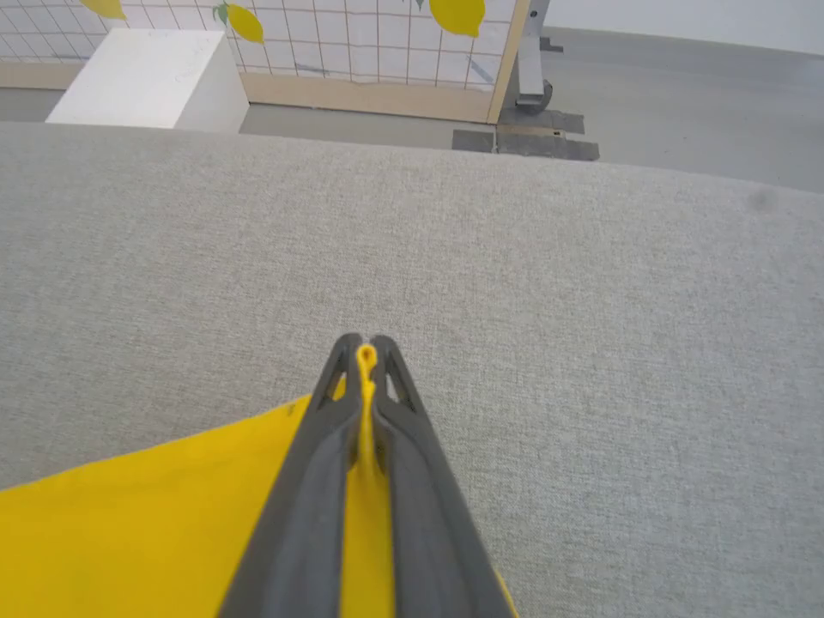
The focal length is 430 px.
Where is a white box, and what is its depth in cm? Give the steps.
Position in the image: (153, 78)
Endpoints: (78, 73), (241, 83)
Apparent span = √((241 − 78)² + (83 − 73)²) = 163 px
True span ≈ 26.3 cm
Distance = focal length × true span ÷ apparent span = 430 × 26.3 ÷ 163 = 69.4 cm
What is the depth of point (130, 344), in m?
0.214
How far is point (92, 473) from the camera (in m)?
0.183
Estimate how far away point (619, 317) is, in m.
0.212
